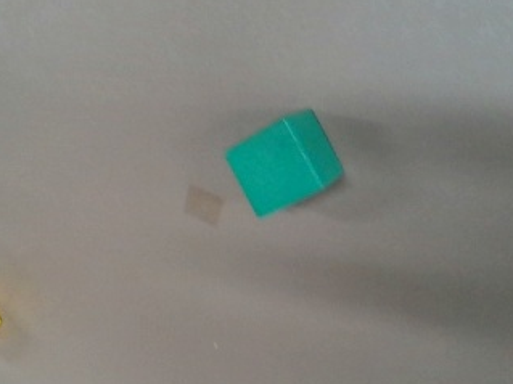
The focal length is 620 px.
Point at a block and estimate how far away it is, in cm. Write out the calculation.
Pixel: (288, 161)
Endpoints: (241, 187), (329, 140)
Apparent size = √((329 - 241)² + (187 - 140)²) = 100 px
Real size ≈ 6.5 cm
Depth = focal length × real size / apparent size = 620 × 6.5 / 100 = 40.3 cm
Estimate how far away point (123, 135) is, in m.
0.49
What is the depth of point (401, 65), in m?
0.38
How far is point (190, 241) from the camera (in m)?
0.48
